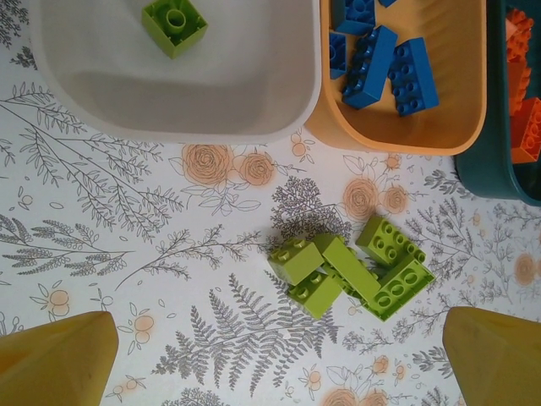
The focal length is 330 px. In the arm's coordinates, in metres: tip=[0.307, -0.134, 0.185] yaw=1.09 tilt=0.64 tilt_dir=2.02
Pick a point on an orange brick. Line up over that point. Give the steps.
Orange brick: pixel (527, 120)
Spot straight below the gripper: (187, 260)
Gap right in the image ≈ 0.344 m
Gap up in the image ≈ 0.131 m
Image right, in the arm's axes = (cos(yaw), sin(yaw)) = (cos(1.09), sin(1.09)) = (0.462, 0.887)
Image up, in the arm's axes = (-sin(yaw), cos(yaw)) = (-0.887, 0.462)
Move = gap right × image right + gap up × image up = 0.344 × (0.462, 0.887) + 0.131 × (-0.887, 0.462) = (0.043, 0.366) m
Target = tip + move = (0.307, -0.134) + (0.043, 0.366) = (0.350, 0.232) m
Distance to move = √(0.043² + 0.366²) = 0.369 m
Lined up to begin with (within 0.02 m)? 0.369 ≥ 0.02, so no
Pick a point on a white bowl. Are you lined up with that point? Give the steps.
White bowl: pixel (245, 86)
Spot straight below the gripper: (187, 260)
Gap right in the image ≈ 0.045 m
Gap up in the image ≈ 0.137 m
Image right, in the arm's axes = (cos(yaw), sin(yaw)) = (cos(1.09), sin(1.09)) = (0.462, 0.887)
Image up, in the arm's axes = (-sin(yaw), cos(yaw)) = (-0.887, 0.462)
Move = gap right × image right + gap up × image up = 0.045 × (0.462, 0.887) + 0.137 × (-0.887, 0.462) = (-0.101, 0.103) m
Target = tip + move = (0.307, -0.134) + (-0.101, 0.103) = (0.206, -0.031) m
Distance to move = √((-0.101)² + 0.103²) = 0.144 m
Lined up (within 0.02 m)? 0.144 ≥ 0.02, so no
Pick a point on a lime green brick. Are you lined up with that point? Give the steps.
Lime green brick: pixel (318, 291)
Spot straight below the gripper: (187, 260)
Gap right in the image ≈ 0.094 m
Gap up in the image ≈ -0.027 m
Image right, in the arm's axes = (cos(yaw), sin(yaw)) = (cos(1.09), sin(1.09)) = (0.462, 0.887)
Image up, in the arm's axes = (-sin(yaw), cos(yaw)) = (-0.887, 0.462)
Move = gap right × image right + gap up × image up = 0.094 × (0.462, 0.887) + (-0.027) × (-0.887, 0.462) = (0.067, 0.071) m
Target = tip + move = (0.307, -0.134) + (0.067, 0.071) = (0.374, -0.063) m
Distance to move = √(0.067² + 0.071²) = 0.098 m
Lined up (within 0.02 m)? 0.098 ≥ 0.02, so no
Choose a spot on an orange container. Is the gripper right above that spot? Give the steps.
Orange container: pixel (451, 25)
Spot straight below the gripper: (187, 260)
Gap right in the image ≈ 0.235 m
Gap up in the image ≈ 0.209 m
Image right, in the arm's axes = (cos(yaw), sin(yaw)) = (cos(1.09), sin(1.09)) = (0.462, 0.887)
Image up, in the arm's axes = (-sin(yaw), cos(yaw)) = (-0.887, 0.462)
Move = gap right × image right + gap up × image up = 0.235 × (0.462, 0.887) + 0.209 × (-0.887, 0.462) = (-0.077, 0.305) m
Target = tip + move = (0.307, -0.134) + (-0.077, 0.305) = (0.230, 0.171) m
Distance to move = √((-0.077)² + 0.305²) = 0.315 m
Lined up (within 0.02 m)? 0.315 ≥ 0.02, so no
